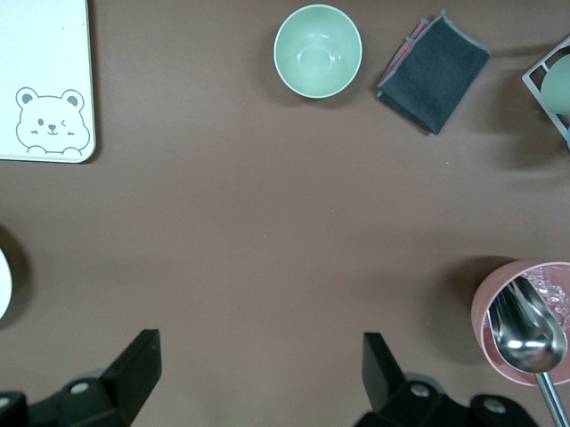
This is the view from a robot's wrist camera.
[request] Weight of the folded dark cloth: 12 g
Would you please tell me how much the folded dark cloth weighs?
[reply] 12 g
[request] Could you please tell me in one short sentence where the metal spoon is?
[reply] The metal spoon is resting in the pink container.
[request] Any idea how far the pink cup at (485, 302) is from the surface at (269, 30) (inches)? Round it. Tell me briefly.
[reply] The estimated distance from the surface at (269, 30) to the pink cup at (485, 302) is 20 inches.
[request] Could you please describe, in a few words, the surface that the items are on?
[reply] A plain, brownish-grey flat surface
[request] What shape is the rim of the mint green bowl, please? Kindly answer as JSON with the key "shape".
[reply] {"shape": "round"}
